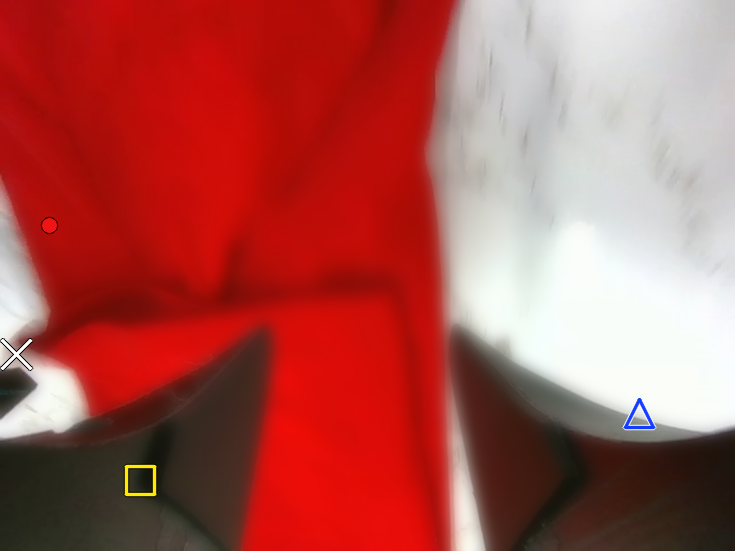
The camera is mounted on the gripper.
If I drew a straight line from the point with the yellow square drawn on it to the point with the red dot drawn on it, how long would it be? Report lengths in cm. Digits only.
25.8
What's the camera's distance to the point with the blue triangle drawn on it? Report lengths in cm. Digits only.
19.9
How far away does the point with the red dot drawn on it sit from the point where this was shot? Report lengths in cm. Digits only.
26.1
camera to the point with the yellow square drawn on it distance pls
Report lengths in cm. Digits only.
6.2
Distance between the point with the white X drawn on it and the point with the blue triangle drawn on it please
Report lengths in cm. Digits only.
39.1
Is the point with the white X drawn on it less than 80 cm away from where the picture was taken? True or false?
true
